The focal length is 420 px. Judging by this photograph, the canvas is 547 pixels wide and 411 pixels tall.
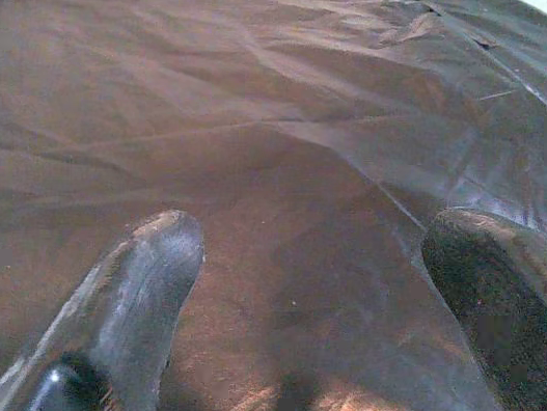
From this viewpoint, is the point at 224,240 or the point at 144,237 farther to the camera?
the point at 224,240

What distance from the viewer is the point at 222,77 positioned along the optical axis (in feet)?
0.89

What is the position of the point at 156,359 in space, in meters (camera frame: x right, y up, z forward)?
(-0.021, -0.028, 0.075)

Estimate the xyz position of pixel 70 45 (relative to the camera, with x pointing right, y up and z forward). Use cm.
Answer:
(-12.6, 9.9, 26.5)

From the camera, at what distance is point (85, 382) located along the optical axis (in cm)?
5.8

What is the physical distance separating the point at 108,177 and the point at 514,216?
0.20 metres

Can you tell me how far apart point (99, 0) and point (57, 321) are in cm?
32.1

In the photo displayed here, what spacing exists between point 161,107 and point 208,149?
44 mm

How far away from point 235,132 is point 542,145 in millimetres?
190

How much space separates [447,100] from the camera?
283 millimetres

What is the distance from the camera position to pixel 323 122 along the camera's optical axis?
247mm

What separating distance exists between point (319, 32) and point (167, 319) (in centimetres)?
31.6

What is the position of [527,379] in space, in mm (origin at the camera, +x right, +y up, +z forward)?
(42, -28, 67)

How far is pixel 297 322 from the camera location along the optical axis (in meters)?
0.15

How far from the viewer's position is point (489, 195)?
0.708ft

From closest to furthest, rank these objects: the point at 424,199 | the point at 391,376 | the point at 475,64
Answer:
the point at 391,376 < the point at 424,199 < the point at 475,64

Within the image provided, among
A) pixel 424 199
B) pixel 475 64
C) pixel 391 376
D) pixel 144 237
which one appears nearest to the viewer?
pixel 144 237

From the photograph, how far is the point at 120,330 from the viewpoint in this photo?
0.06m

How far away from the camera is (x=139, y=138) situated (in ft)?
0.70

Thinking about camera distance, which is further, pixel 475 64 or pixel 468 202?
pixel 475 64

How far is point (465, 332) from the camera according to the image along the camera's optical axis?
0.09 m

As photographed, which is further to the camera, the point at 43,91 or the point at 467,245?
the point at 43,91

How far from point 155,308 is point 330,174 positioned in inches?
5.94
